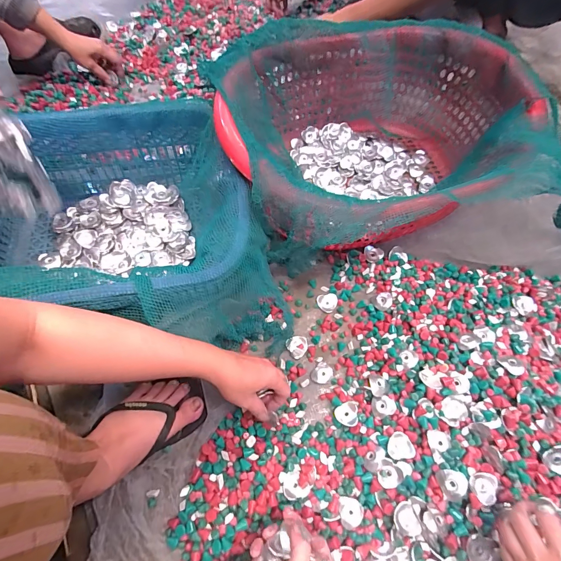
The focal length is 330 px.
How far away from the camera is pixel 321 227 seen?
0.436 meters

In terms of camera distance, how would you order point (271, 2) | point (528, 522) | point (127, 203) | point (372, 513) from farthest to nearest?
point (271, 2) → point (127, 203) → point (372, 513) → point (528, 522)

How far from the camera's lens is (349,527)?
43.5cm

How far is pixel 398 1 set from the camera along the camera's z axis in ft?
2.212

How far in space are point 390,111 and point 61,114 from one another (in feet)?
2.119

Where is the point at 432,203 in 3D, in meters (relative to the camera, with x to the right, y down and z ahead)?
(0.206, -0.104, 0.450)

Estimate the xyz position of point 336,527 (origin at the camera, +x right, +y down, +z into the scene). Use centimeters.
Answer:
(7.5, 32.8, 44.0)

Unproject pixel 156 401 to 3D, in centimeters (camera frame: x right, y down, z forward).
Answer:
(-18.0, 17.6, 48.1)

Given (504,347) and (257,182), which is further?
(504,347)

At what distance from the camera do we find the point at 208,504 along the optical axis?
0.448 metres

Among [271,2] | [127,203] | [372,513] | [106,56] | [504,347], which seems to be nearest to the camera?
[372,513]

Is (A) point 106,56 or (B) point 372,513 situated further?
(A) point 106,56

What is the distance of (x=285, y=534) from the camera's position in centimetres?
38.2

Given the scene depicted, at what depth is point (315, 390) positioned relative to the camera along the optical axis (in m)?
0.537

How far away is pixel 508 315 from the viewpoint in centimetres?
55.4

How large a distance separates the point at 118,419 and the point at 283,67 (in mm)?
656

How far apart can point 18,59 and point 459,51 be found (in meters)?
0.982

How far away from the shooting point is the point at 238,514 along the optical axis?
0.443m

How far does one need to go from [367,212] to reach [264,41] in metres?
0.373

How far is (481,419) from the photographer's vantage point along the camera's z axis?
0.462 meters

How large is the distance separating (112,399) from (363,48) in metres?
0.755

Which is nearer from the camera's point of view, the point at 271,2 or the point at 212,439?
the point at 212,439

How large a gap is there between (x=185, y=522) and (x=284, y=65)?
0.761 meters
